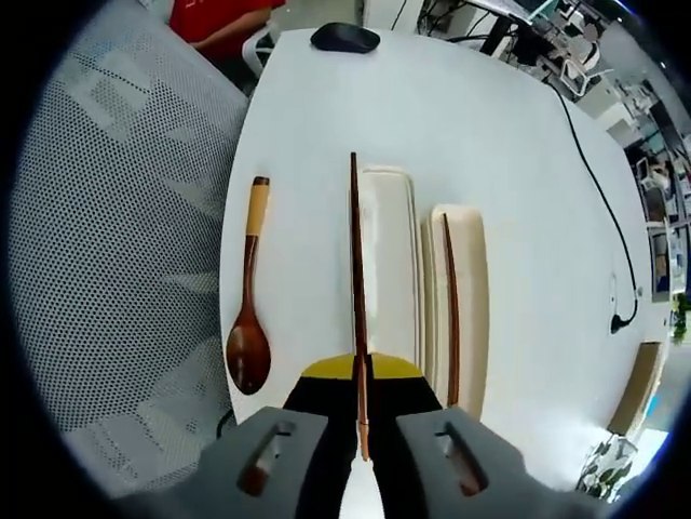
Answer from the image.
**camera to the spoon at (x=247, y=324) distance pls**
16.3 cm.

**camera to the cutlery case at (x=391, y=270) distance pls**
18.7 cm.

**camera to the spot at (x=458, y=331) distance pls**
17.5 cm.

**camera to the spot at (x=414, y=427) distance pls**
5.5 cm.

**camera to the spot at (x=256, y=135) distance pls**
20.1 cm.

